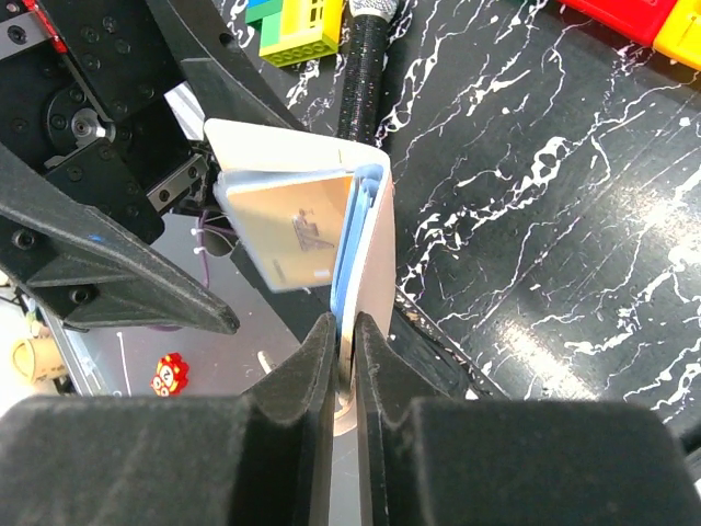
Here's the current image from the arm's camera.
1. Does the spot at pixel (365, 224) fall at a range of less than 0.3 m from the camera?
Yes.
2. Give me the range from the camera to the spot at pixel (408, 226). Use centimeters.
45 cm.
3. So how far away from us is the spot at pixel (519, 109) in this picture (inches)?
Depth: 15 in.
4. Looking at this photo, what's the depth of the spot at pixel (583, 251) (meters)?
Roughly 0.36 m from the viewpoint.
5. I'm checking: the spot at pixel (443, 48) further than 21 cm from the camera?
Yes.
